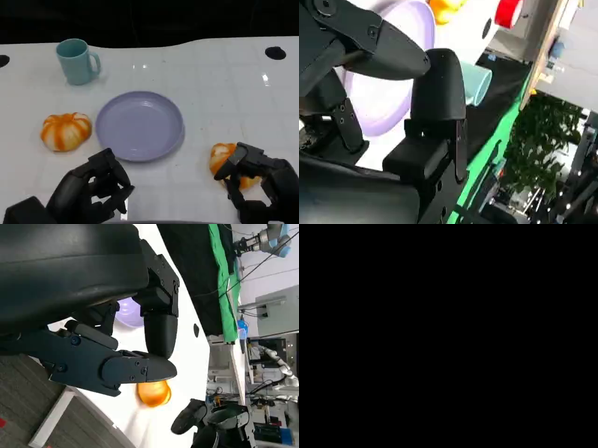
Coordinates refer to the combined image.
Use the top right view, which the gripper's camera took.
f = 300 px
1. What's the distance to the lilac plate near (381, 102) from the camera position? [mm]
around 436 millimeters
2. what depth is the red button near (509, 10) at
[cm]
around 79.4 centimeters
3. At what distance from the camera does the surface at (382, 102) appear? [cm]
around 43.6 centimeters
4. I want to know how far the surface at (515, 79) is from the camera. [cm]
around 120.5 centimeters
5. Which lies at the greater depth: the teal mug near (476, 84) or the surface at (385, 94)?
the teal mug near (476, 84)
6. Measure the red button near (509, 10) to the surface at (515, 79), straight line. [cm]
around 44.6 centimeters
